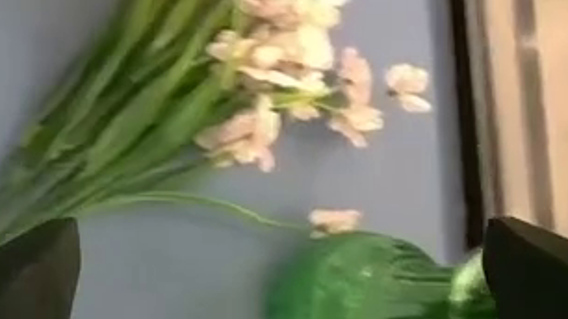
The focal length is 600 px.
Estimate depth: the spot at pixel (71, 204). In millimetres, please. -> 258 mm
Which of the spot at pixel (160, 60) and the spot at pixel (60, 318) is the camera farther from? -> the spot at pixel (160, 60)
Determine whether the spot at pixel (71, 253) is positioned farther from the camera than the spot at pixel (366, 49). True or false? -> false
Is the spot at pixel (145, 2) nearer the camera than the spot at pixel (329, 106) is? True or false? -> true
